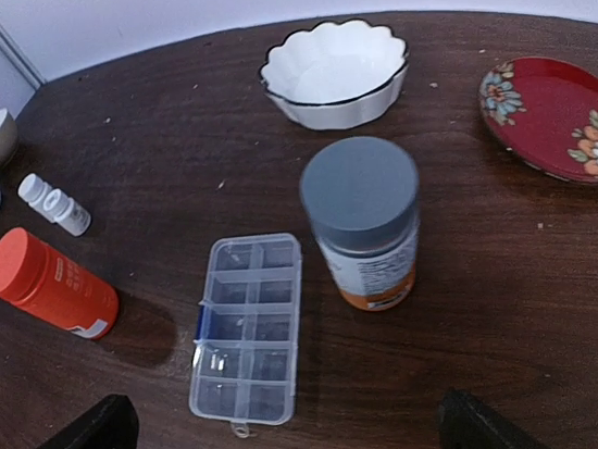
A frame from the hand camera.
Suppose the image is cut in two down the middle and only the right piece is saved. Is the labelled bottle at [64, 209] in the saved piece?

No.

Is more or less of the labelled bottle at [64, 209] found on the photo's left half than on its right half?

More.

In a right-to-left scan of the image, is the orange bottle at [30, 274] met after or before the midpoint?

After.

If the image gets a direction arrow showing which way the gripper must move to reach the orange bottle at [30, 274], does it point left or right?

Left.

